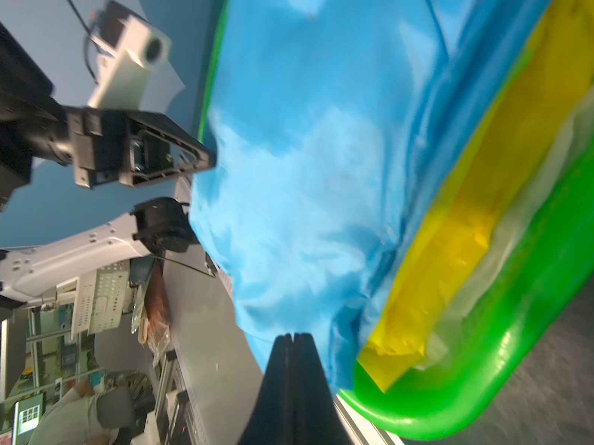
### Can you tell if the blue fabric @ 312,153 is more than 20 cm away from the camera? Yes or no?
No.

### how far away is pixel 64,304 from the camera in this shot
Report lengths in centimetres.
71.8 cm, roughly.

### i need the depth for pixel 525,294
Report lengths in centimetres.
About 11.4 cm from the camera.

### camera to pixel 382,334 distance pls
Report lengths in centimetres.
Depth: 16.3 cm.

### Range to pixel 216,226? Report lengths in centimetres.
Its depth is about 21.8 cm.

### What's the depth of pixel 277,279 in this frame? Report lengths in centimetres.
16.0 cm.

### Depth reading at pixel 103,154? Report lengths in centimetres.
I'd say 19.8 cm.

